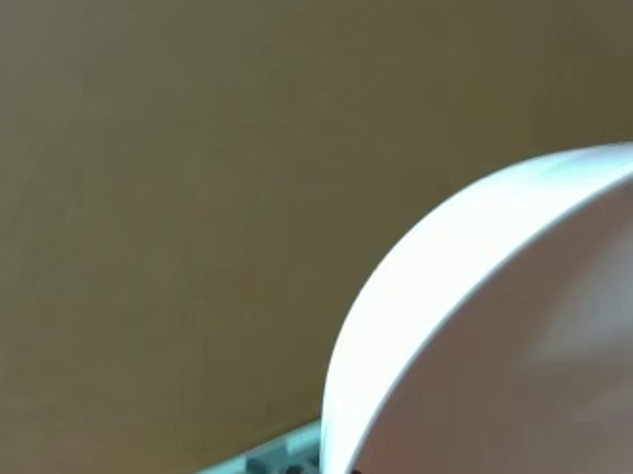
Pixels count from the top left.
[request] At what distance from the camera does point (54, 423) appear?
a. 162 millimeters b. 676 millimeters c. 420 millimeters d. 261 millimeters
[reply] c.
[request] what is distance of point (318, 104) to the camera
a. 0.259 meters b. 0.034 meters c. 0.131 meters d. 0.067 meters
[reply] a.
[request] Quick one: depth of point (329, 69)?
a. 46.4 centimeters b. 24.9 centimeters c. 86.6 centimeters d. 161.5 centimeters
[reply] b.
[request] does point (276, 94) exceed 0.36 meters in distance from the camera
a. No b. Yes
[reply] a.
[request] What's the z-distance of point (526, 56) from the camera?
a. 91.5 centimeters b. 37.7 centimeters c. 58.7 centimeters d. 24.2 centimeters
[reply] d.
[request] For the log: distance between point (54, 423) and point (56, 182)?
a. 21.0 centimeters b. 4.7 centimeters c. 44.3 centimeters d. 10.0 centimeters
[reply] a.
